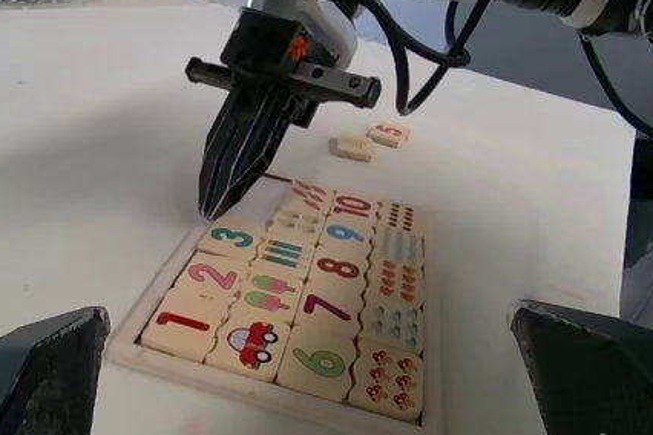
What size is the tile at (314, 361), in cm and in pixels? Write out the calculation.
Real size ≈ 2.8 cm
Edge pixels: (285, 353), (350, 372)
Size in pixels = √((350 − 285)² + (372 − 353)²) = 68 px
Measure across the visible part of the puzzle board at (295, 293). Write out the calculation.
Real size ≈ 13.4 cm
Edge pixels: (170, 257), (438, 336)
Size in pixels = √((438 − 170)² + (336 − 257)²) = 279 px
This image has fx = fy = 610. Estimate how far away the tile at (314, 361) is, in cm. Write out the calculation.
Depth = focal length × real size / size in pixels = 610 × 2.8 / 68 = 25.1 cm
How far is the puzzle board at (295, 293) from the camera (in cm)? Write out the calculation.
Depth = focal length × real size / size in pixels = 610 × 13.4 / 279 = 29.3 cm
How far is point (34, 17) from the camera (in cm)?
66.2
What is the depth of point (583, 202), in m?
0.448
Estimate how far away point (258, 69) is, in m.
0.311
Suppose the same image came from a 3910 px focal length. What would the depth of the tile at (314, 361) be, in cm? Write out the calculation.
Depth = focal length × real size / size in pixels = 3910 × 2.8 / 68 = 161.0 cm
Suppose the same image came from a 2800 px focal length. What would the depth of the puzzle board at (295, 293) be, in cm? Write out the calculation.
Depth = focal length × real size / size in pixels = 2800 × 13.4 / 279 = 134.5 cm
